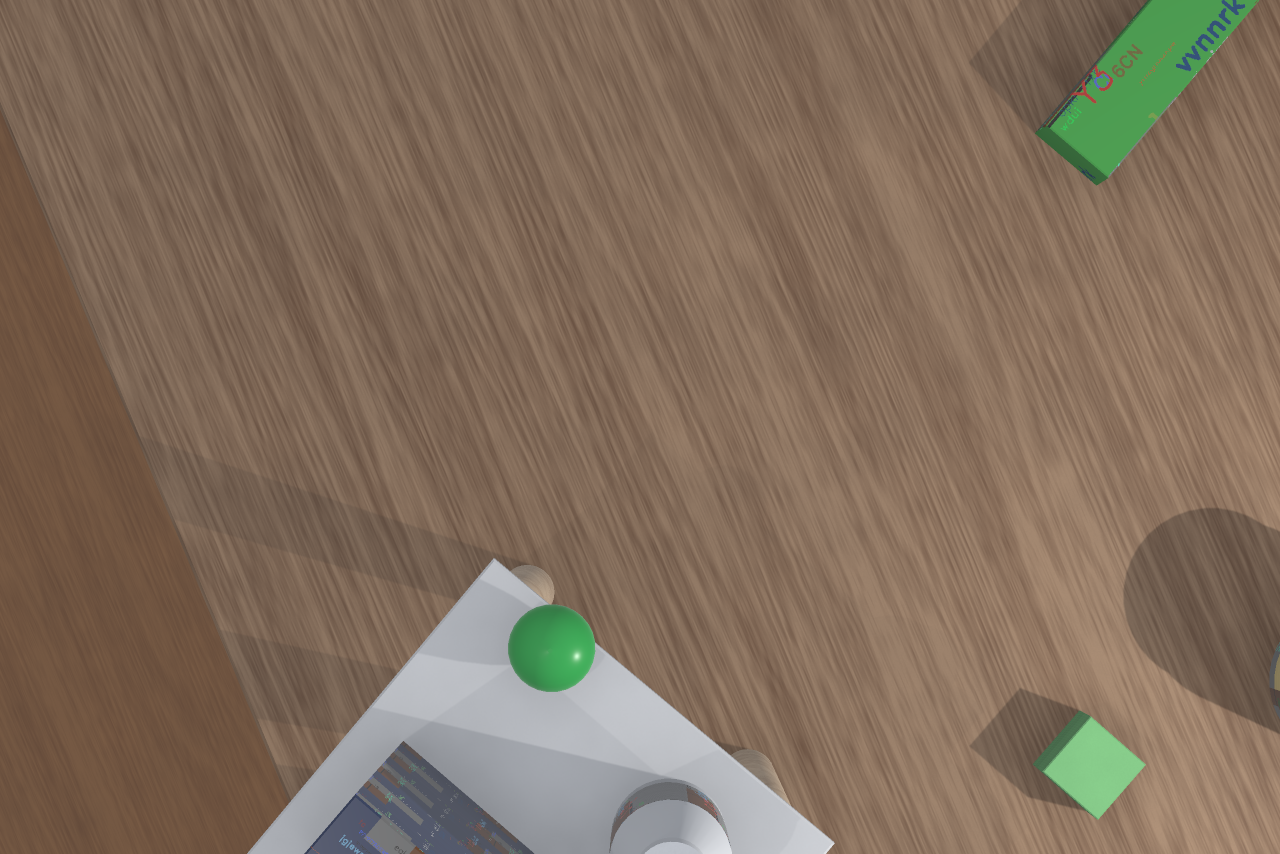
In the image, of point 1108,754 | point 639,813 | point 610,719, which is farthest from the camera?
point 1108,754

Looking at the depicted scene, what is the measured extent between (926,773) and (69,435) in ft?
3.534

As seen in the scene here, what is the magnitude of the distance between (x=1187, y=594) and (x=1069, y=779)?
4.90 inches

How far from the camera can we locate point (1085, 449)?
1.520 metres

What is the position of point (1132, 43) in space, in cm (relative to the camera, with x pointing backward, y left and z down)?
(-148.3, -26.0, -20.2)

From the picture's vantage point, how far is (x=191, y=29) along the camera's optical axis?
1.524 m

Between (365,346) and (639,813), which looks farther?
(365,346)

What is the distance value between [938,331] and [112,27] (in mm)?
477

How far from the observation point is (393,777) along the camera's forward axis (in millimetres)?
1116

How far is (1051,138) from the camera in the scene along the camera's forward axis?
4.926 feet

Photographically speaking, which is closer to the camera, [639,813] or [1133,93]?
[639,813]

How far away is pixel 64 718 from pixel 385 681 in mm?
920

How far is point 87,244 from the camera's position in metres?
1.522

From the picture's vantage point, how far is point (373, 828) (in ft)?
3.339

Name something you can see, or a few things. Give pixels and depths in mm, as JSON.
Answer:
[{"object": "ball", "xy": [551, 648], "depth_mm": 1188}]

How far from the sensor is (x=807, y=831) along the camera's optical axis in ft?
4.017

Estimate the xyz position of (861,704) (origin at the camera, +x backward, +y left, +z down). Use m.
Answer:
(-1.517, -0.120, 0.150)

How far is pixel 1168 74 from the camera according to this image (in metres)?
1.483
